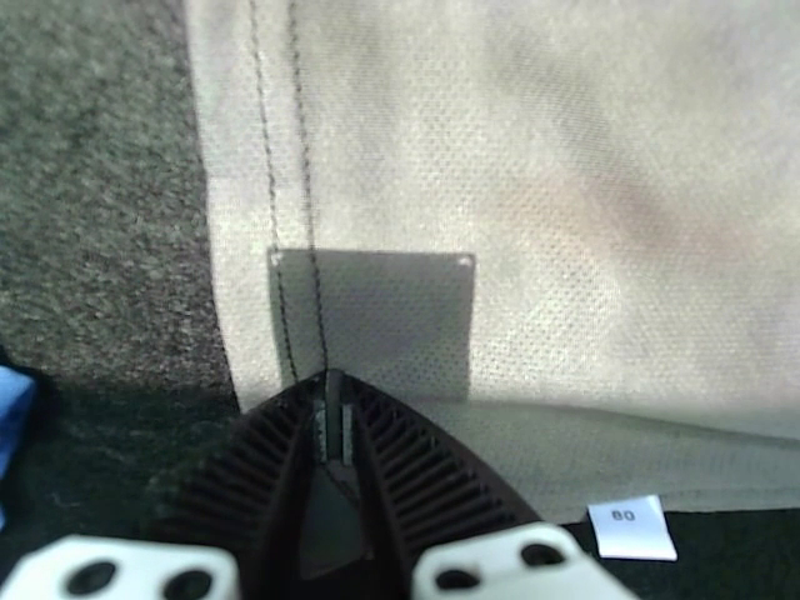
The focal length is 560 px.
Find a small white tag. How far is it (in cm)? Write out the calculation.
Pixel: (629, 525)
Edges: (595, 539), (667, 527)
Apparent span = √((667 - 595)² + (539 - 527)²) = 73 px
Actual span ≈ 1.9 cm
Distance from the camera = focal length · actual span / apparent span = 560 · 1.9 / 73 = 14.6 cm
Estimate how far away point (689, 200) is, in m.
0.122
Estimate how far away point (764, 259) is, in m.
0.126
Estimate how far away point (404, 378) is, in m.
0.125
